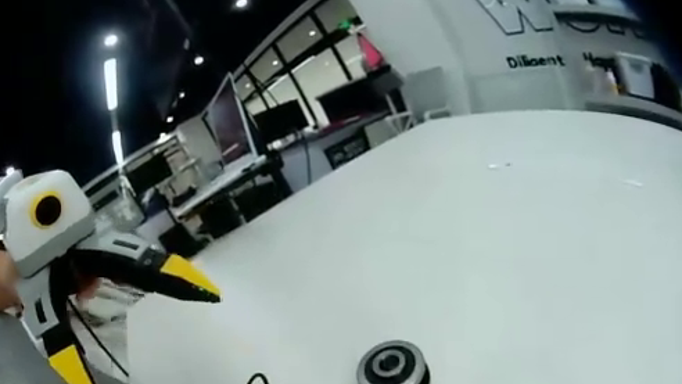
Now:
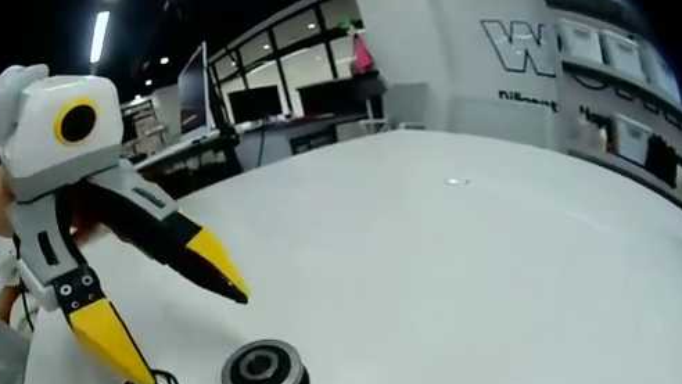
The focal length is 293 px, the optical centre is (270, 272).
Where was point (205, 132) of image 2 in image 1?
[253, 158]
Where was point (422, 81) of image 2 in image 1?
[433, 65]
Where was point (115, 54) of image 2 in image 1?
[133, 98]
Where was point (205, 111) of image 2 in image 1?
[247, 137]
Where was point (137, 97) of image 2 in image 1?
[162, 135]
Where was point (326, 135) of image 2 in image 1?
[357, 138]
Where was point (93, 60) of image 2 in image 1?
[111, 108]
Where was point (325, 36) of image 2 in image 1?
[328, 40]
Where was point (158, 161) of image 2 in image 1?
[213, 194]
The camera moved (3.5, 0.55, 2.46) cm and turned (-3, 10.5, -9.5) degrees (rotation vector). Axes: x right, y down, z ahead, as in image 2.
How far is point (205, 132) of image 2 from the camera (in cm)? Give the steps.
Same point in image 1: (253, 158)
Lens distortion: too large to triangulate
Depth ≈ 62.7 cm
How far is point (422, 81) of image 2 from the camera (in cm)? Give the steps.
Same point in image 1: (433, 65)
Lens distortion: too large to triangulate
Depth ≈ 159.7 cm
